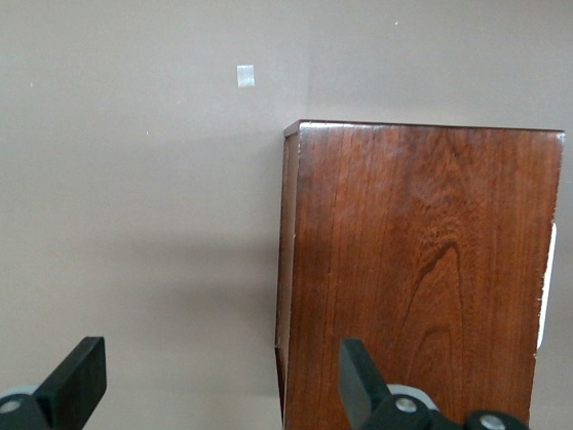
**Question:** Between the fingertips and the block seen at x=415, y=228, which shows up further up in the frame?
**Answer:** In the frame, the block seen at x=415, y=228 appears further up.

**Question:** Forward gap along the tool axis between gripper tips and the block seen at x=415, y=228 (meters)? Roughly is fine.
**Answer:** 0.23 m forward.

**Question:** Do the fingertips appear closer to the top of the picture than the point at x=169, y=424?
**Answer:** Yes.

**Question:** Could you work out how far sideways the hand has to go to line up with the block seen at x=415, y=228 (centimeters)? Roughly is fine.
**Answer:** Close to 17 cm right.

